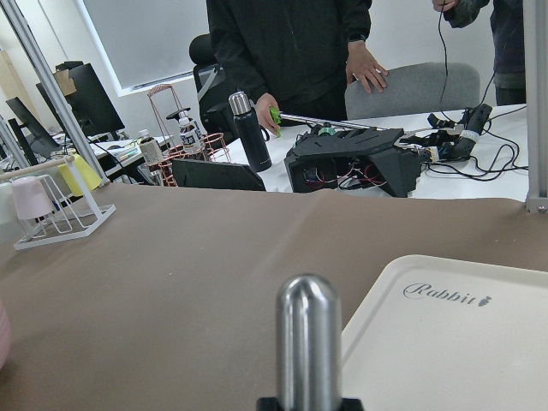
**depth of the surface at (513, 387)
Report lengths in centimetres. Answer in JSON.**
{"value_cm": 31.9}

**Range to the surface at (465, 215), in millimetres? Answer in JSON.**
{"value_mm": 541}

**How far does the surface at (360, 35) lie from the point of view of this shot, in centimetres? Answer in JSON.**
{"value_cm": 138.7}

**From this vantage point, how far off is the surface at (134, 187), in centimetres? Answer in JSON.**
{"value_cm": 114.7}

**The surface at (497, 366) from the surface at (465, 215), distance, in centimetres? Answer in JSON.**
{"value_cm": 24.7}

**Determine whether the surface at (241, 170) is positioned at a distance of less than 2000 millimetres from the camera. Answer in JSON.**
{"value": true}

